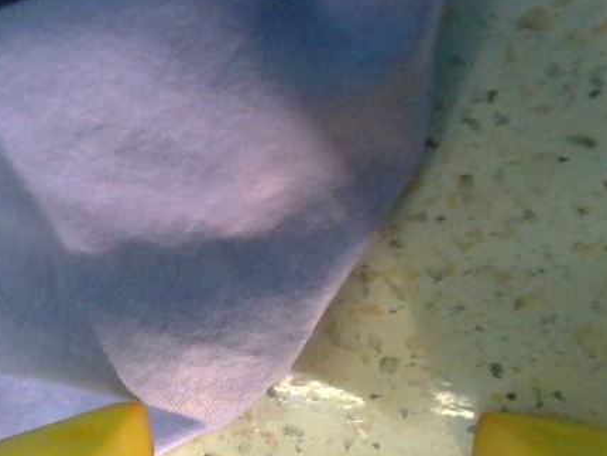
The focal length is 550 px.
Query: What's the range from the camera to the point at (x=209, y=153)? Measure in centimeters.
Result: Maybe 8.0 centimeters.
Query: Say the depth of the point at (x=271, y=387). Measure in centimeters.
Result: About 10.4 centimeters.
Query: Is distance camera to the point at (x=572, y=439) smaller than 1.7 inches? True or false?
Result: False
